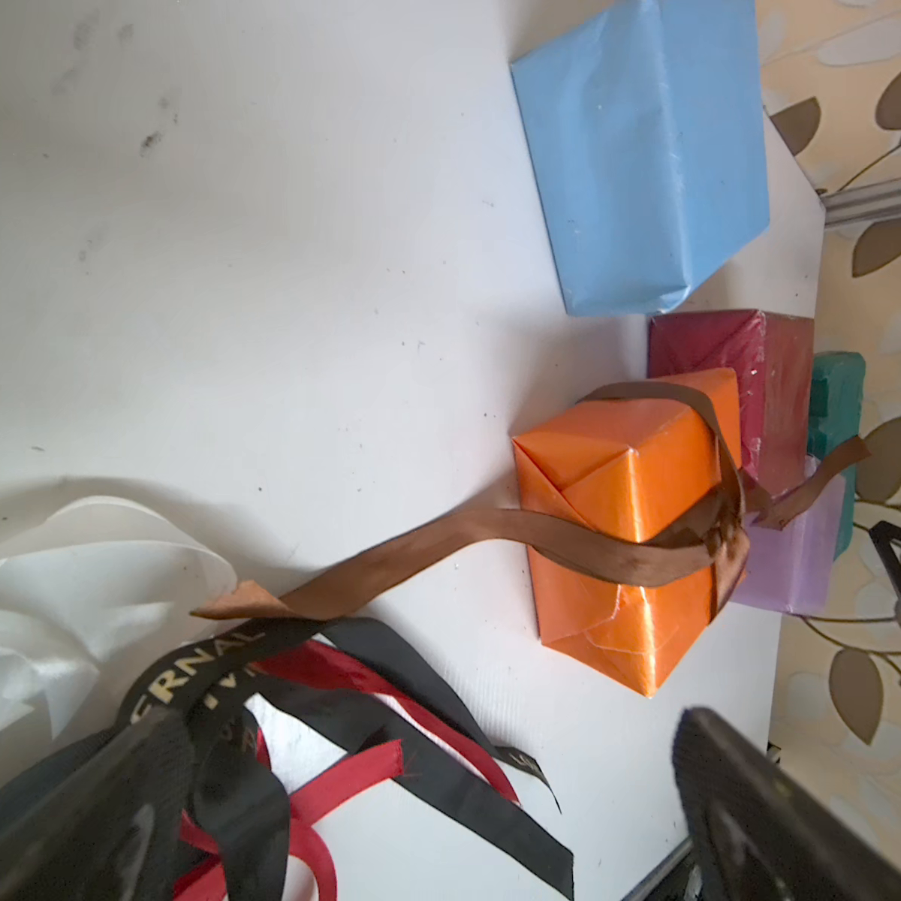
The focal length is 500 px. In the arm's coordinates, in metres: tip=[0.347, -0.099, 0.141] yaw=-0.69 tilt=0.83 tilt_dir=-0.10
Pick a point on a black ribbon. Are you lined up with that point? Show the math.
Black ribbon: at (213, 662)
Going straight down, the gripper lands at: (208, 583)
Offset right in the image ≈ -0.009 m
Offset up in the image ≈ -0.015 m
Image right, in the arm's axes = (cos(yaw), sin(yaw)) = (cos(-0.69), sin(-0.69)) = (0.771, -0.637)
Image up, in the arm's axes = (-sin(yaw), cos(yaw)) = (0.637, 0.771)
Move = offset right × image right + offset up × image up = -0.009 × (0.771, -0.637) + (-0.015) × (0.637, 0.771) = (-0.016, -0.006) m
New position = tip + move = (0.347, -0.099) + (-0.016, -0.006) = (0.331, -0.105) m
Length of the move = √((-0.016)² + (-0.006)²) = 0.017 m
Lined up (within 0.02 m)? 0.017 < 0.02, so yes
